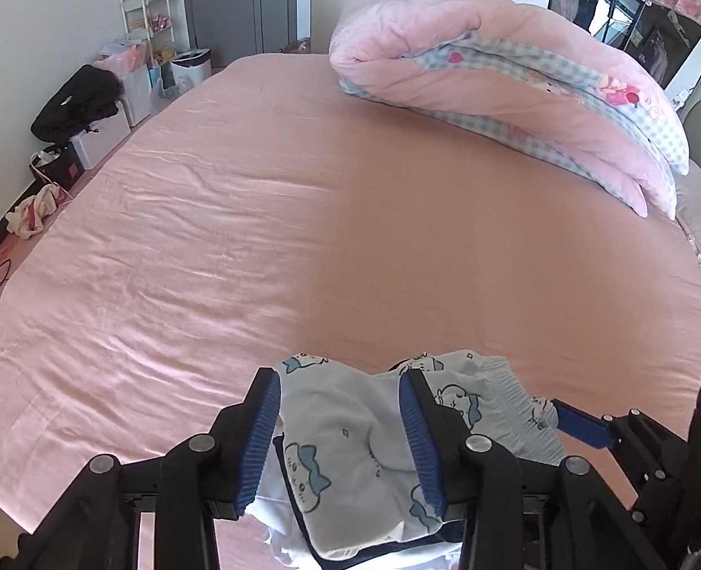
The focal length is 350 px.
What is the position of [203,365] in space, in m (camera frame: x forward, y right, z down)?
(0.350, -0.161, 0.089)

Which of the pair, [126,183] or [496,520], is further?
[126,183]

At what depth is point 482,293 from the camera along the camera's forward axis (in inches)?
17.65

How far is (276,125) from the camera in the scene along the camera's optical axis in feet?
2.251

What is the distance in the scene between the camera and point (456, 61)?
0.598 meters

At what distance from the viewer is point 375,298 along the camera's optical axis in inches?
16.95

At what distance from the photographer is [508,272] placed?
476 mm

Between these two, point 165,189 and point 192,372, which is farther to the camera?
point 165,189

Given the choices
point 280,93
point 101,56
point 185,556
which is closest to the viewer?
point 185,556

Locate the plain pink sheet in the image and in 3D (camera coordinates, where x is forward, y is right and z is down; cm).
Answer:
(343, 216), at (51.8, -1.1, -10.3)

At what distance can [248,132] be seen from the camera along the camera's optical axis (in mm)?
661

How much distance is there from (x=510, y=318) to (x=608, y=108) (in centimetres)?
59.1

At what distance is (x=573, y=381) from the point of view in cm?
37.1

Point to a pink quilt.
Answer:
(512, 86)

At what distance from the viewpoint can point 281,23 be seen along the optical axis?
6.323 ft

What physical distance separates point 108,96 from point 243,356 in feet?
5.913

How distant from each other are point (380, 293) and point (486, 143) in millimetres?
526

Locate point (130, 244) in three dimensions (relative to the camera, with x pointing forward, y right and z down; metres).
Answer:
(0.450, -0.334, -0.062)

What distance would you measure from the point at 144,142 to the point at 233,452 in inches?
31.28
